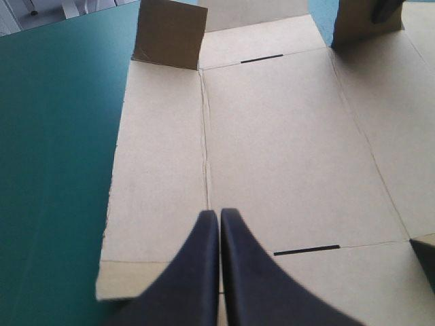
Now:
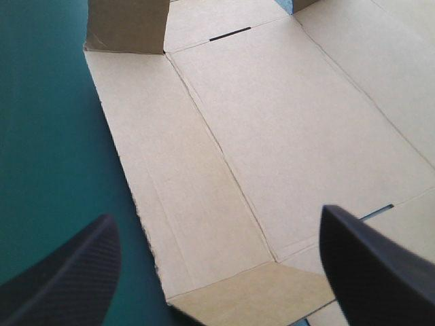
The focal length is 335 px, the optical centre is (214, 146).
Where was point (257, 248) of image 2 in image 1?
hidden
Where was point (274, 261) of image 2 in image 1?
hidden
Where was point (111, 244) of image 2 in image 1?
on the gripper
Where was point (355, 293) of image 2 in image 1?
on the gripper
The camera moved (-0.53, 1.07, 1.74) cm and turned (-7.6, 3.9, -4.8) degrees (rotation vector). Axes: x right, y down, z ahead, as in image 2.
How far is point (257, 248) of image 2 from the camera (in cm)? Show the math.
In image 1: hidden, so can't triangulate
Depth ≈ 28.8 cm
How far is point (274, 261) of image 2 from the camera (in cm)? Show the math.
In image 1: hidden, so can't triangulate
Depth ≈ 28.3 cm
